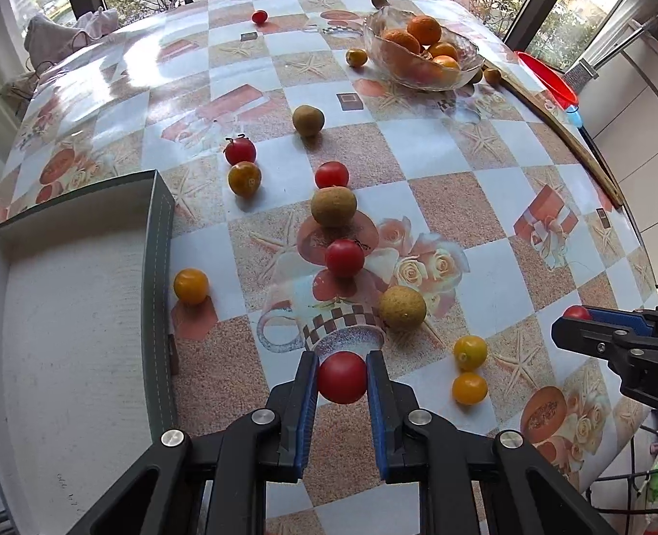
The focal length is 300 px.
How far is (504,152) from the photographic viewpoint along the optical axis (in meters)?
0.237

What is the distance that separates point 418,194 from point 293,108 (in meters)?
0.128

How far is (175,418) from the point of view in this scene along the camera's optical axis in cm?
14.3

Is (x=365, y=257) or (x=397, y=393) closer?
(x=397, y=393)

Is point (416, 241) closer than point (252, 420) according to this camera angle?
No

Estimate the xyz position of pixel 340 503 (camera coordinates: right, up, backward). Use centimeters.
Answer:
(0.5, -13.9, -13.6)

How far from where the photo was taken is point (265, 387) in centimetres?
15.8

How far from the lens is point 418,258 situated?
191 mm

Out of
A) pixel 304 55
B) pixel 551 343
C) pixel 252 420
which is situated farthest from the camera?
pixel 304 55

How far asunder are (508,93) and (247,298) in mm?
378

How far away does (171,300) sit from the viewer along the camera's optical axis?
0.169 metres

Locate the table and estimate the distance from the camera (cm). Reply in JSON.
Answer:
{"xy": [436, 204], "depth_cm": 20.7}

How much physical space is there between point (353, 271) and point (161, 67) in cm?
31.9

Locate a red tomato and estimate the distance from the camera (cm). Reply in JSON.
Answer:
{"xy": [342, 377], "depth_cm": 10.7}

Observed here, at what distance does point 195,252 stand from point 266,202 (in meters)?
0.058

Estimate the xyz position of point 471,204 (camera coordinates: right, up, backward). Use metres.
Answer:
(0.110, 0.050, -0.211)

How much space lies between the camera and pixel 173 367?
0.156m

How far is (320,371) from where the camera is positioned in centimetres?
11.2

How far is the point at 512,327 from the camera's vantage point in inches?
7.12
